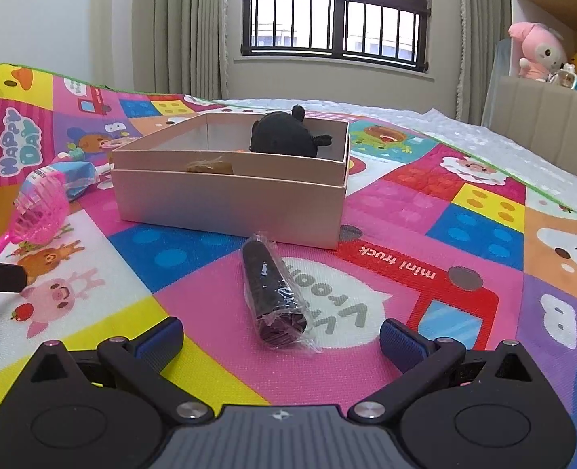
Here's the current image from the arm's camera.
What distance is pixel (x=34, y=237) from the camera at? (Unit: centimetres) 19.6 centimetres
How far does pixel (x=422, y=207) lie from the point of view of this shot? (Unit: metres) 0.290 metres
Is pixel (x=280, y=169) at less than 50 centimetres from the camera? yes
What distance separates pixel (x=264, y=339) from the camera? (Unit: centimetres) 13.7 centimetres
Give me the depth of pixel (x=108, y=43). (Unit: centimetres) 108.2 centimetres
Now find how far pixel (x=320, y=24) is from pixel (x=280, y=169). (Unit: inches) 84.4 inches
